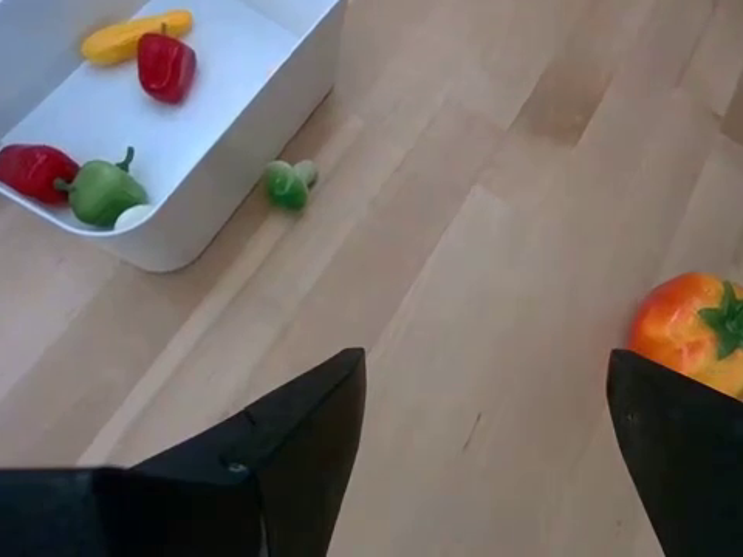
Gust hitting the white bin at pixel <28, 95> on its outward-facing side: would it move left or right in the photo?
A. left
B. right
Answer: B.
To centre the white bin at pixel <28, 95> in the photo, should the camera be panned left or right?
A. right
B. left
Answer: B.
